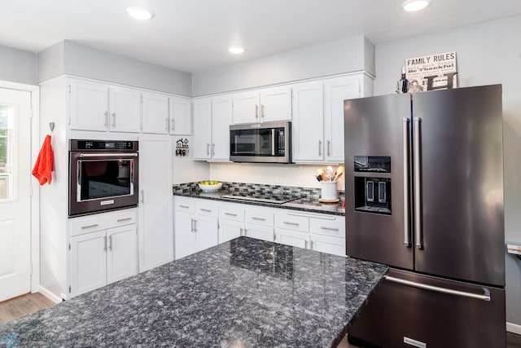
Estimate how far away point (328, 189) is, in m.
3.176
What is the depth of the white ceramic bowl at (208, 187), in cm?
405.1
